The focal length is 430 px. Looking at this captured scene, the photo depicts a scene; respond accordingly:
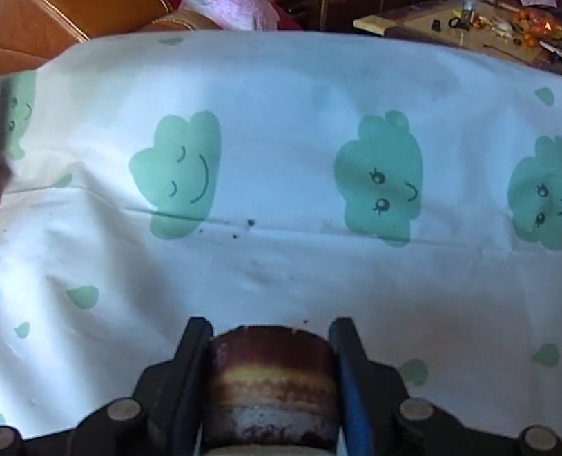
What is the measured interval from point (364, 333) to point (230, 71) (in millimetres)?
138

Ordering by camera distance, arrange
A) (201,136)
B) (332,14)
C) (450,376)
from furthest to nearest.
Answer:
(332,14) > (201,136) > (450,376)

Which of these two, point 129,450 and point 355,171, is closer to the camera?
point 129,450

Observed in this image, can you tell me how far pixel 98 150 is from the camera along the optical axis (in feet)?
0.656

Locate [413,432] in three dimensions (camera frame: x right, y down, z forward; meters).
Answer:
(0.026, 0.039, 0.071)

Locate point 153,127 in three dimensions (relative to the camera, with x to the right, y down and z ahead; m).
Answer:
(-0.062, -0.049, 0.196)

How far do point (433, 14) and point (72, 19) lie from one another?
1.519 m

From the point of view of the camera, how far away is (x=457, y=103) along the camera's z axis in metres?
0.193

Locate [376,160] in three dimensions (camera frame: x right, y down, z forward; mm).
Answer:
(46, -32, 197)

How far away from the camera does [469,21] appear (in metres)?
1.563

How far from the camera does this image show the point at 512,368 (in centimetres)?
14.5

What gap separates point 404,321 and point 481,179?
0.287ft

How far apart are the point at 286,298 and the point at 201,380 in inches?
3.05

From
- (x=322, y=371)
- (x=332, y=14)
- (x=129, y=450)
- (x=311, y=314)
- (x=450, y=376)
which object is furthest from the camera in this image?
(x=332, y=14)

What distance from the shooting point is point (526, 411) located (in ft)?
0.430

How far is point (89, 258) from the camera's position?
169 millimetres

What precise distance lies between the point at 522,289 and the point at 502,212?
0.045 m

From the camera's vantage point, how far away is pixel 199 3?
1.070m

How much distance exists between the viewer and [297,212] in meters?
0.199

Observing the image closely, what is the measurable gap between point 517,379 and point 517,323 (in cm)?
2.8

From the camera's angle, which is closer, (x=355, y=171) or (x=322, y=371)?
(x=322, y=371)

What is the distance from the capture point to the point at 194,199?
199 millimetres
